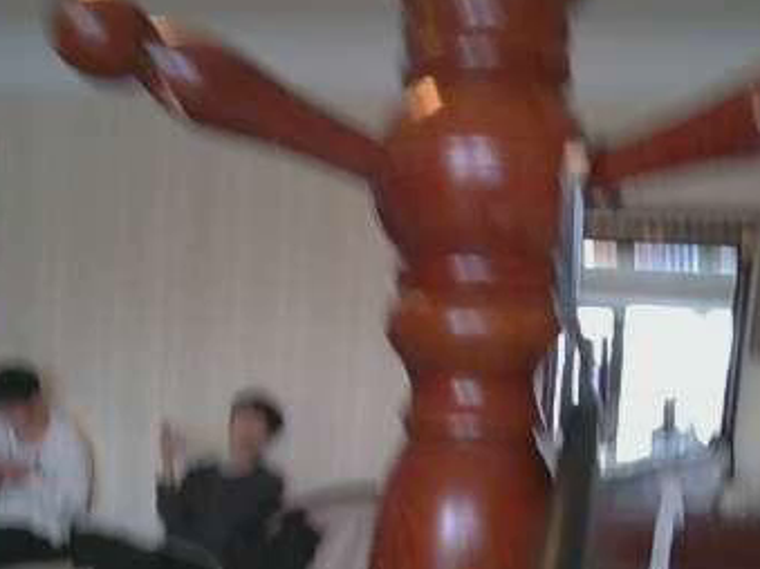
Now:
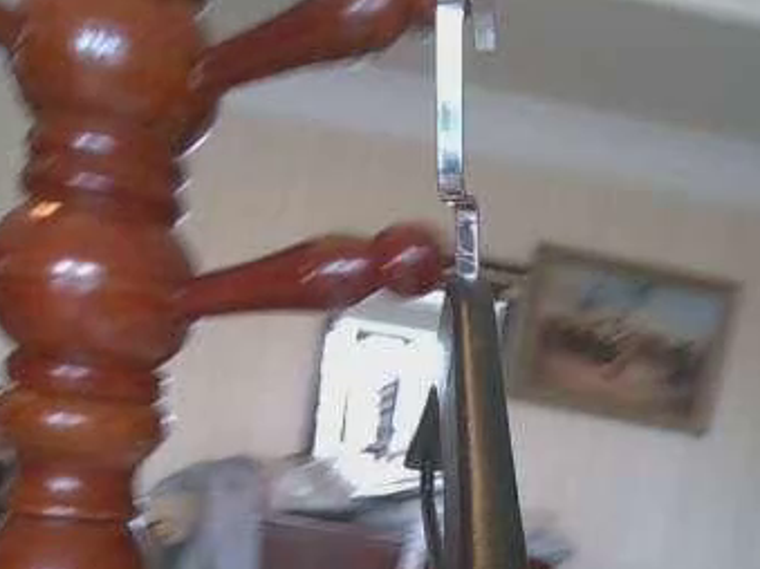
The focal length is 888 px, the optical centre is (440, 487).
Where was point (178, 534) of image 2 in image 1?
hidden
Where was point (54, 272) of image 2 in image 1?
[447, 159]
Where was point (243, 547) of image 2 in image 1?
hidden
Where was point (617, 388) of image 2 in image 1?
out of view
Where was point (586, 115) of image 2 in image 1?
out of view
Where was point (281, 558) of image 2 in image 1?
hidden
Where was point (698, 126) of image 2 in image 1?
out of view
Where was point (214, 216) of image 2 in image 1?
hidden
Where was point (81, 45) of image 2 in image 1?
out of view
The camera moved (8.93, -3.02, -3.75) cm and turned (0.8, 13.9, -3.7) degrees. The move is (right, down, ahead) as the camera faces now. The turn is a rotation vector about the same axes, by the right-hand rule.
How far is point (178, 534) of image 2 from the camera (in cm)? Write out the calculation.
Match in image 1: hidden, so can't triangulate
Estimated depth ≈ 274.0 cm
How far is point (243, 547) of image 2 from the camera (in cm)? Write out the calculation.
Match in image 1: hidden, so can't triangulate
Estimated depth ≈ 292.3 cm
